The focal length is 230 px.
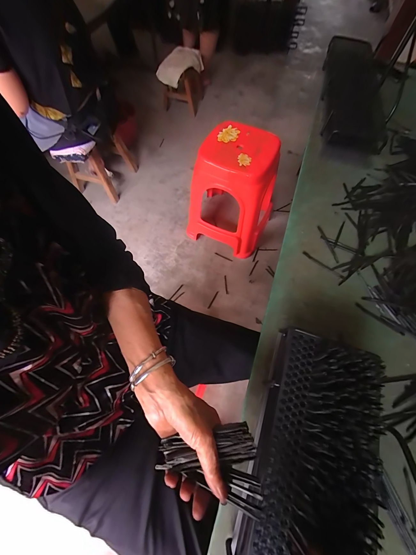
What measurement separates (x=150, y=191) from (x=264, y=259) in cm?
85.8

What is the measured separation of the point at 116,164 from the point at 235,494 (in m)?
1.75

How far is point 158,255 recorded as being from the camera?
1222 millimetres

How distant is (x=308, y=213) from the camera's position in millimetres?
587

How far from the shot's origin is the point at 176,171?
151.1cm

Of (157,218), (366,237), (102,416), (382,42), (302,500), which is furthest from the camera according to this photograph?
(157,218)

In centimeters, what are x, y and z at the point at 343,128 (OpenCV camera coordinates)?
(37.9, -41.9, 63.7)

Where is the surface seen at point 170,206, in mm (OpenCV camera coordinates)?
(-229, -431, 1371)

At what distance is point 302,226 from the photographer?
0.57 m

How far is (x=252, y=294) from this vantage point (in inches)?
44.29

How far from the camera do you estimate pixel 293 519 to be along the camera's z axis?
0.854 feet

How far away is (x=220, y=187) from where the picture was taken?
925 mm

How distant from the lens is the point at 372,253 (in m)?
0.54

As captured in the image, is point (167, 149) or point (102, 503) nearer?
point (102, 503)

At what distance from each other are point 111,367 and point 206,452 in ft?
0.60

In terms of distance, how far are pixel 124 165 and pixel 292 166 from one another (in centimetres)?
113.0

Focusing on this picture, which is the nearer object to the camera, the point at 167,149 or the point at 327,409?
the point at 327,409

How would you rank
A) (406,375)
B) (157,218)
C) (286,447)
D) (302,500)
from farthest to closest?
(157,218) > (406,375) > (286,447) > (302,500)

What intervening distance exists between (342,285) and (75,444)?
56.3cm

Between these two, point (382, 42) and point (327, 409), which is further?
point (382, 42)

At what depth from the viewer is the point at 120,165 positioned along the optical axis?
5.003 feet

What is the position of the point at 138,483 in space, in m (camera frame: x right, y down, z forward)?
(-0.118, 0.350, 0.385)

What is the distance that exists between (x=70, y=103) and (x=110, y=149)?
0.56 meters
